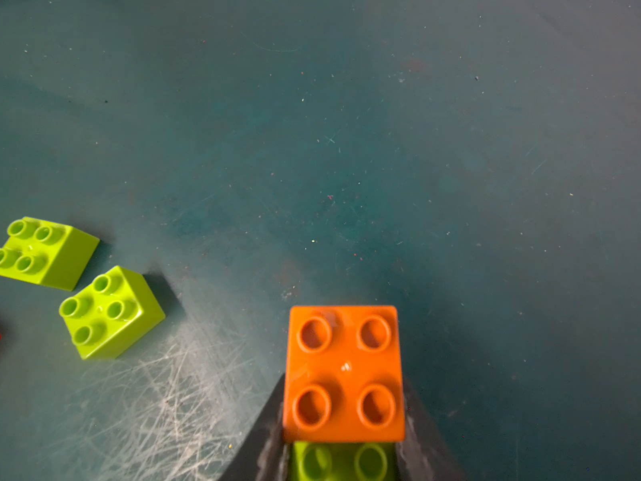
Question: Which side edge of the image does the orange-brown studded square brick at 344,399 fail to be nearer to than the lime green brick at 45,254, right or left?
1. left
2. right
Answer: 1

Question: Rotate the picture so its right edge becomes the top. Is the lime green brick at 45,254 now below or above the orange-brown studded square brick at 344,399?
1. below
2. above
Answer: 1

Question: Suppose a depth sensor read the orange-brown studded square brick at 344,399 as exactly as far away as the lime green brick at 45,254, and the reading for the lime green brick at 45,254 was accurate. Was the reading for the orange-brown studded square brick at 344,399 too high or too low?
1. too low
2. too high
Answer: 2

